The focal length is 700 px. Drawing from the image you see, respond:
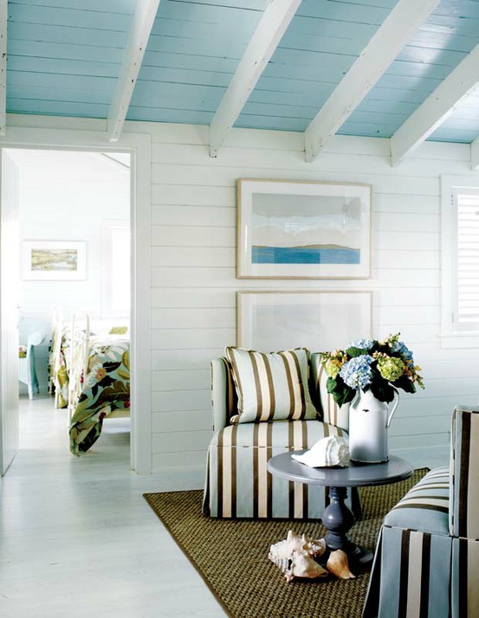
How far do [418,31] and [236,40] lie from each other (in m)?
1.03

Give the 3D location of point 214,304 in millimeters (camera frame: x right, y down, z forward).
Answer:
(-170, -32, 4754)

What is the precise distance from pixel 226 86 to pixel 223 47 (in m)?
0.39

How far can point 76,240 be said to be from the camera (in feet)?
27.2

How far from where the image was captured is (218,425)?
3.87 meters

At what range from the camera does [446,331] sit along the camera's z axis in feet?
17.4

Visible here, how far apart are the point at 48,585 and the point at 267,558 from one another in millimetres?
936

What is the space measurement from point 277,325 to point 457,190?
5.91 feet

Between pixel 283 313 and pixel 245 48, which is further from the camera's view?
pixel 283 313

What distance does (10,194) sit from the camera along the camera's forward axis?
4.81 m

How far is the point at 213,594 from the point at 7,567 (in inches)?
36.9

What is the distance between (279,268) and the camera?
4.84 metres

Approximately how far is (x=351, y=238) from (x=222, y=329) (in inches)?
45.0

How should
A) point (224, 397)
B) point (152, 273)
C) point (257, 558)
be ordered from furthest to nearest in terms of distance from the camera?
point (152, 273) → point (224, 397) → point (257, 558)

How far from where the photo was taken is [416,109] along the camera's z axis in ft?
15.7

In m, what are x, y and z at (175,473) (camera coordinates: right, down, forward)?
(-0.42, 1.08, 4.63)

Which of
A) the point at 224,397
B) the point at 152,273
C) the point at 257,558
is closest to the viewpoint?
the point at 257,558

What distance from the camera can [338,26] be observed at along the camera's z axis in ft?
12.7

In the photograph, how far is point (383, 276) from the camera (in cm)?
514

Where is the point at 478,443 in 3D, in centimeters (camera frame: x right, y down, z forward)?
(74, 42, 218)

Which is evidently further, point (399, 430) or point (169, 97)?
point (399, 430)

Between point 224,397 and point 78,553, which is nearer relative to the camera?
point 78,553

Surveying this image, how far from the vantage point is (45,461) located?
194 inches
